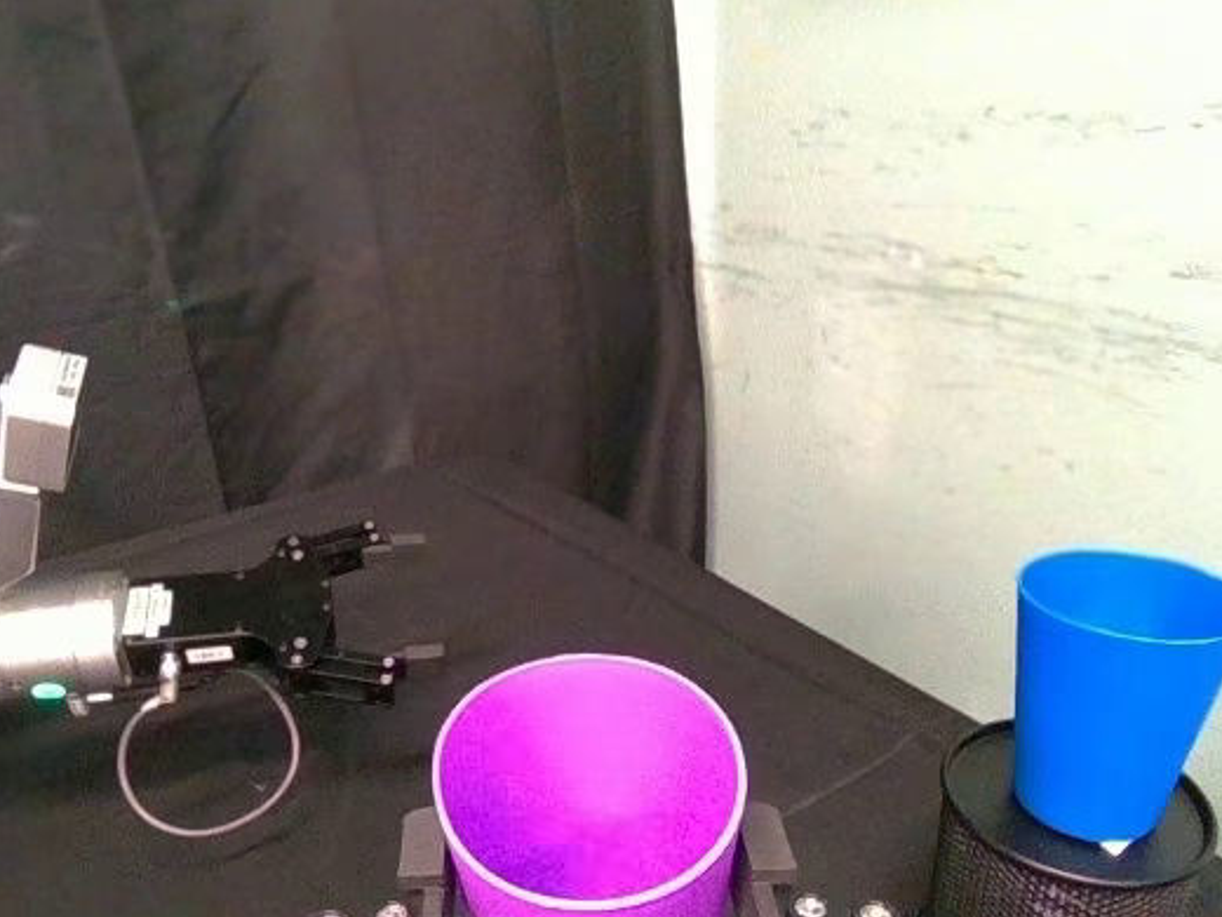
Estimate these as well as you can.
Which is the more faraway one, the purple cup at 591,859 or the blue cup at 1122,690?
The blue cup, it's more distant.

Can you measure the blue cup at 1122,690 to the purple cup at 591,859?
Straight line: 18.5 cm.

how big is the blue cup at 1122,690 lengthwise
I'd put the blue cup at 1122,690 at 9.6 cm.

